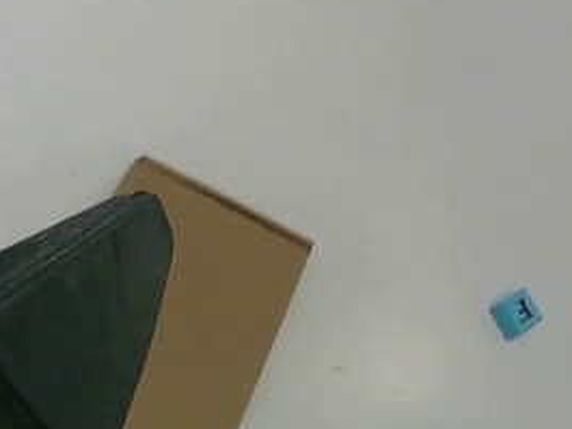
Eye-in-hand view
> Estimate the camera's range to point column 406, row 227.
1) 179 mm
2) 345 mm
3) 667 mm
3
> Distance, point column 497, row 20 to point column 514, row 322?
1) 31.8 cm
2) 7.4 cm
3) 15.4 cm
1
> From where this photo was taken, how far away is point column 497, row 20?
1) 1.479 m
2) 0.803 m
2
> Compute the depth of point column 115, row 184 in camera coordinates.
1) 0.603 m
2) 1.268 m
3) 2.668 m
1
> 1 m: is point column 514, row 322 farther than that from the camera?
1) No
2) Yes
1
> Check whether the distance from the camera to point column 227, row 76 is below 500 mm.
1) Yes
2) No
2
